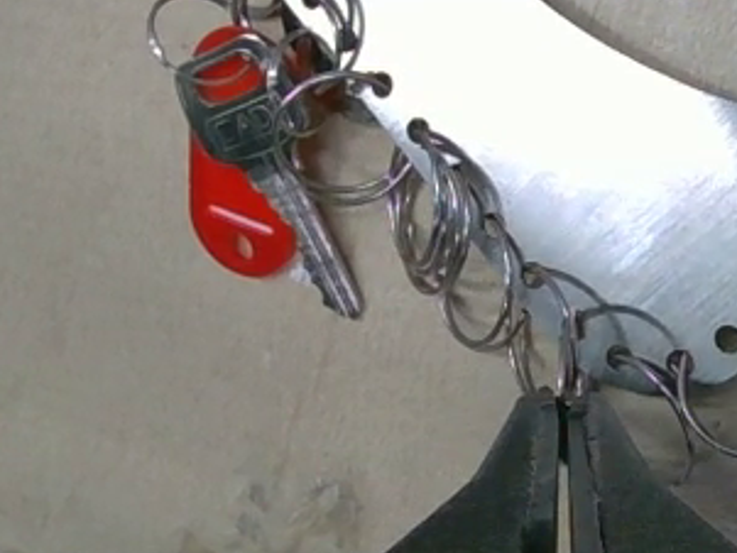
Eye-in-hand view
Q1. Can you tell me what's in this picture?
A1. A shiny metal plate with holes along its edge has many metal rings hooked through it, with a key and a red tag hanging nearby and a dark gripper reaching in from the bottom.

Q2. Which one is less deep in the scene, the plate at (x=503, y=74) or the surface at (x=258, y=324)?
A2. plate at (x=503, y=74)

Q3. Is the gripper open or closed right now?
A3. The gripper looks closed or almost closed, with its dark fingers nearly touching.

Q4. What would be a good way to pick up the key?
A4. Grip it gently by its wide dark head and move it slowly, since it's close to rings that could snag.

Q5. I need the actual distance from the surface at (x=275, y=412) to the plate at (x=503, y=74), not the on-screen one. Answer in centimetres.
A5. 8.7

